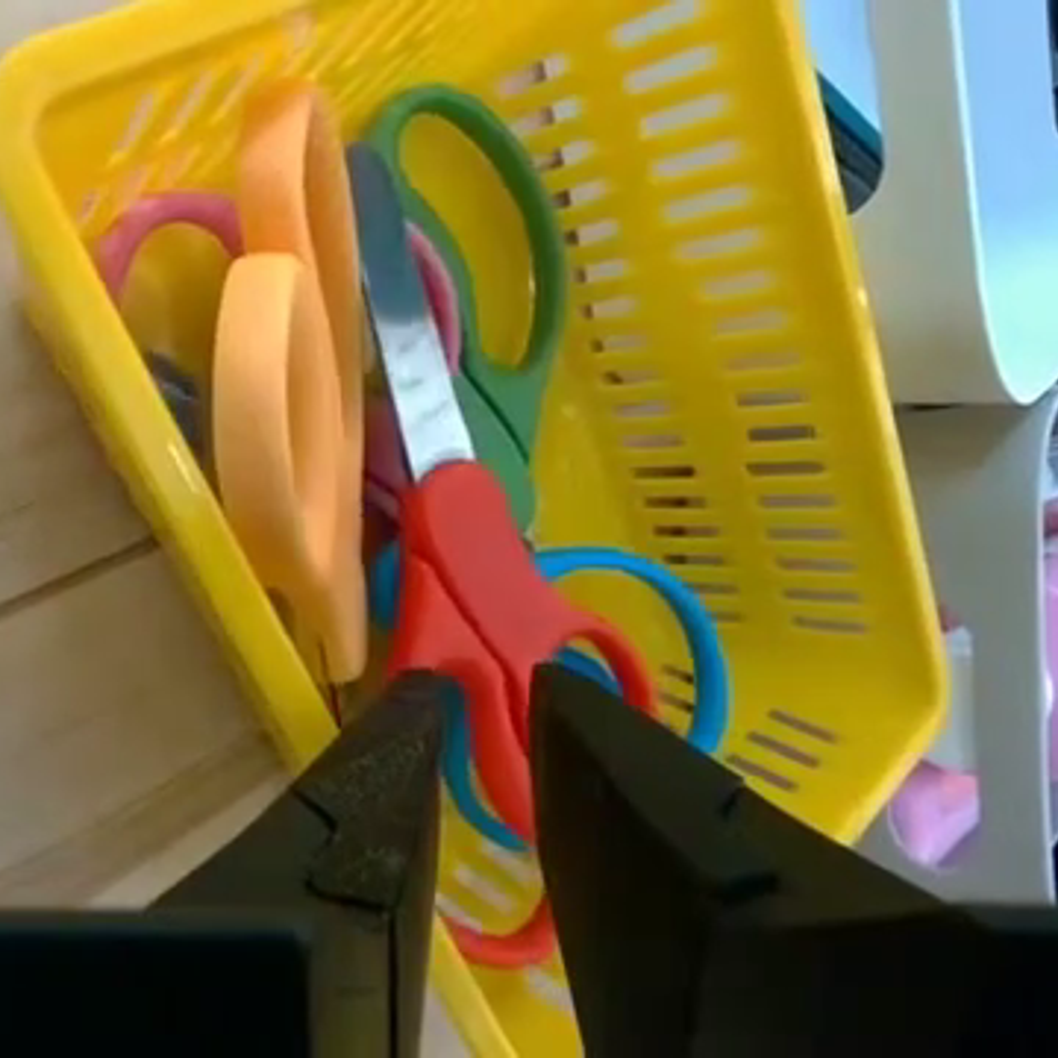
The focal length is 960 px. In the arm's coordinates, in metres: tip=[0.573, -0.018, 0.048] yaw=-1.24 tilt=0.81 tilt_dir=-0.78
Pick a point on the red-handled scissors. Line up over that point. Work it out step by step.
Red-handled scissors: at (459, 589)
Spot straight below the gripper: (214, 655)
Offset right in the image ≈ 0.012 m
Offset up in the image ≈ 0.012 m
Image right, in the arm's axes = (cos(yaw), sin(yaw)) = (cos(-1.24), sin(-1.24)) = (0.325, -0.946)
Image up, in the arm's axes = (-sin(yaw), cos(yaw)) = (0.946, 0.325)
Move = offset right · image right + offset up · image up = 0.012 · (0.325, -0.946) + 0.012 · (0.946, 0.325) = (0.015, -0.007) m
Goal = tip + move = (0.573, -0.018) + (0.015, -0.007) = (0.588, -0.025) m
Length of the move = √(0.015² + (-0.007)²) = 0.017 m
Lined up before moving (within 0.02 m)? 0.017 < 0.02, so yes
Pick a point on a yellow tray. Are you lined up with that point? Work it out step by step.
Yellow tray: at (739, 383)
Spot straight below the gripper: (214, 655)
Offset right in the image ≈ 0.085 m
Offset up in the image ≈ 0.046 m
Image right, in the arm's axes = (cos(yaw), sin(yaw)) = (cos(-1.24), sin(-1.24)) = (0.325, -0.946)
Image up, in the arm's axes = (-sin(yaw), cos(yaw)) = (0.946, 0.325)
Move = offset right · image right + offset up · image up = 0.085 · (0.325, -0.946) + 0.046 · (0.946, 0.325) = (0.071, -0.065) m
Goal = tip + move = (0.573, -0.018) + (0.071, -0.065) = (0.644, -0.083) m
Length of the move = √(0.071² + (-0.065)²) = 0.096 m
Lined up (within 0.02 m)? 0.096 ≥ 0.02, so no
